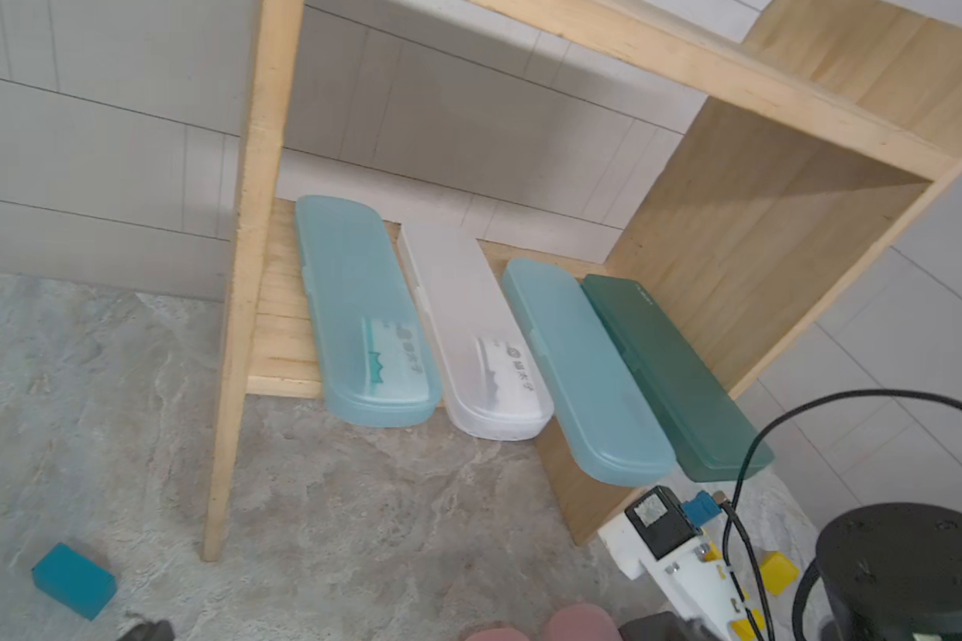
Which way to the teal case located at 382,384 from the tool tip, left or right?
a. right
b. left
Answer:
b. left
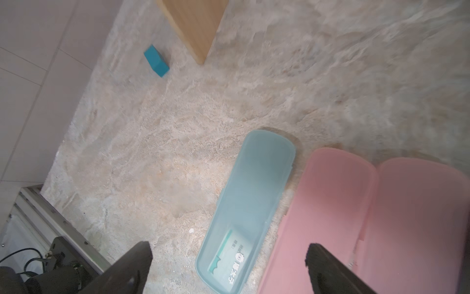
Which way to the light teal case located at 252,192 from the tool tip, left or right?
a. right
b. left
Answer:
a. right
